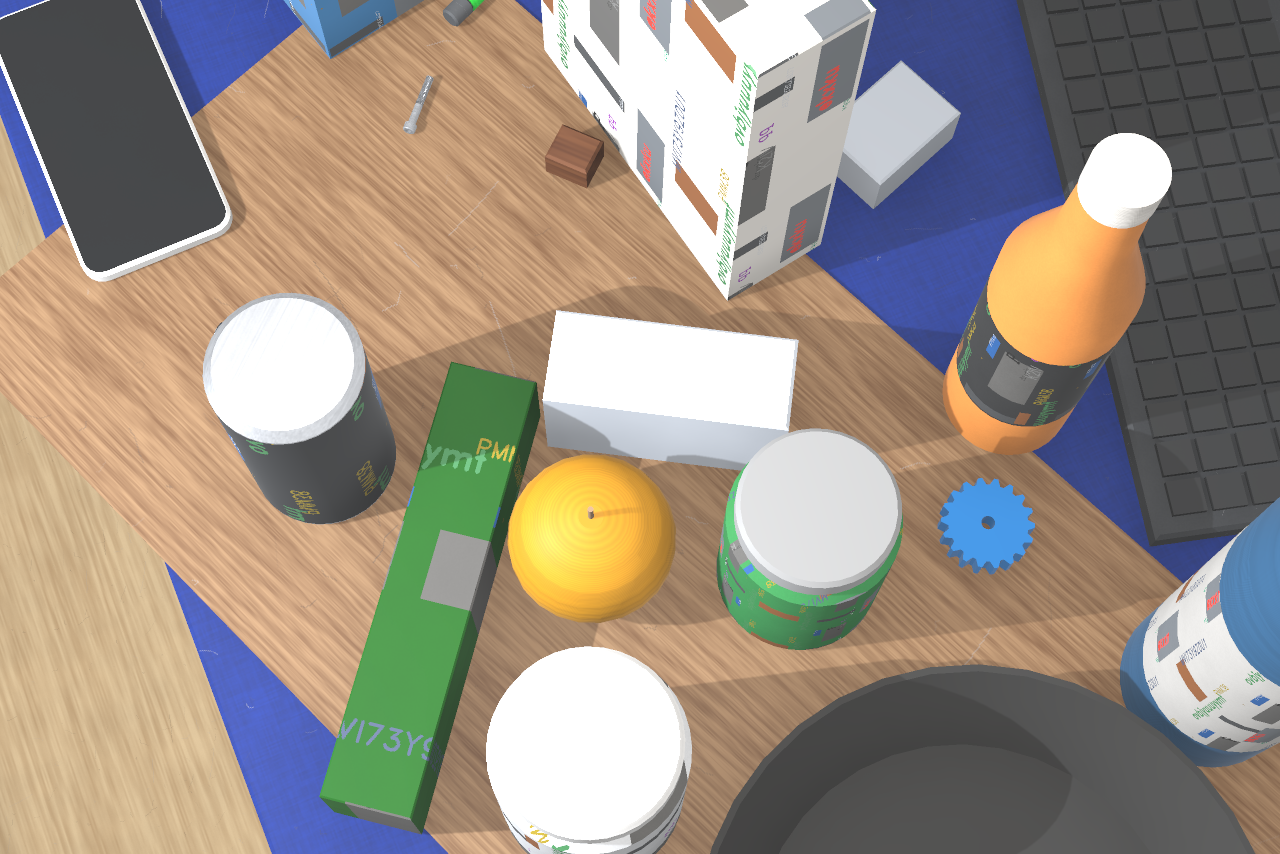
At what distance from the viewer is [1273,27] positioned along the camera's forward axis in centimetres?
94.6

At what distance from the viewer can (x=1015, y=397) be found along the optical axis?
819 millimetres

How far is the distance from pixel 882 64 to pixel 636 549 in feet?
1.01

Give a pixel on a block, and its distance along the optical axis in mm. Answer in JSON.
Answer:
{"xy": [666, 390], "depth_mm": 825}

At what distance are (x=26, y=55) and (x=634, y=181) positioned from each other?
1.016 ft

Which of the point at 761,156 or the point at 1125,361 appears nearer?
the point at 761,156

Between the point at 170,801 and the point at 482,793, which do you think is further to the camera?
the point at 170,801

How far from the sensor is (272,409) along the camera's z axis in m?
0.76

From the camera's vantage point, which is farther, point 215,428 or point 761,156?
point 215,428

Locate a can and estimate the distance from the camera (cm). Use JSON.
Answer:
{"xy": [301, 406], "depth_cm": 76.0}

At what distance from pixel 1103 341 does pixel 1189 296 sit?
0.525ft

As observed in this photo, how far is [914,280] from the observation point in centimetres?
91.7

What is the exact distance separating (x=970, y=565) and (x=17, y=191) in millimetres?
1272

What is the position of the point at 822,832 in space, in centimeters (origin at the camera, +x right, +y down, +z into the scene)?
(7.9, 17.6, 82.3)

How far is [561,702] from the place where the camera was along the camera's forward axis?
72.5 centimetres

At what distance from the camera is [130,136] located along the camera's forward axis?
36.50 inches

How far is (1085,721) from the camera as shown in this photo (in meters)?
0.81

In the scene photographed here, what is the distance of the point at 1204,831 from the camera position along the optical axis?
79.7 cm

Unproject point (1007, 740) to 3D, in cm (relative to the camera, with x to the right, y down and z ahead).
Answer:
(16.2, 13.8, 83.2)
